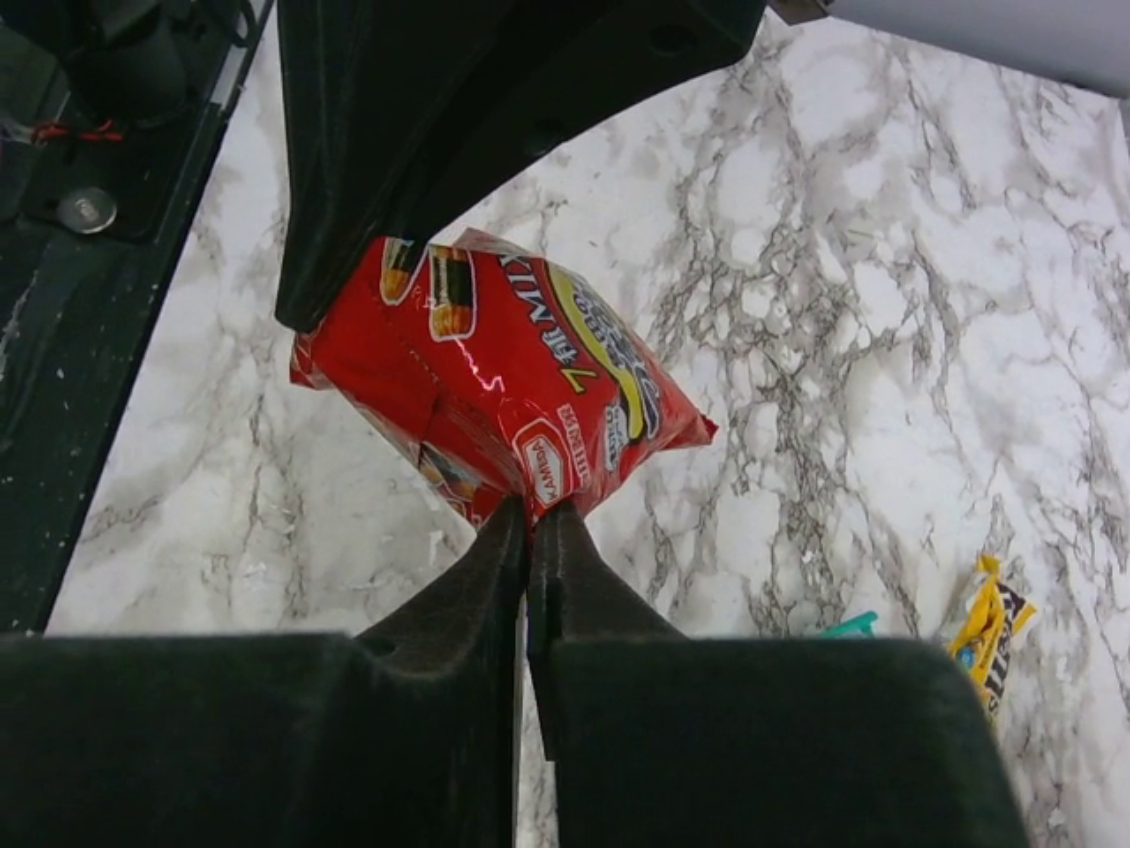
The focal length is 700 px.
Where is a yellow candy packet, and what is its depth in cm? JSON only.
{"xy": [979, 631], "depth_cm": 39.8}
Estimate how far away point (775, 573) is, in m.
0.415
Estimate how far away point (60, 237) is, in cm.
39.2
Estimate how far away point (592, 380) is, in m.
0.150
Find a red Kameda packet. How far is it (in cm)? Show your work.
Location: (472, 348)
Edge pixels: (359, 266), (622, 478)
Size in pixels = √((622 - 359)² + (478 - 266)²) = 338 px
Real size ≈ 7.3 cm
Distance = focal length · real size / size in pixels = 700 · 7.3 / 338 = 15.1 cm
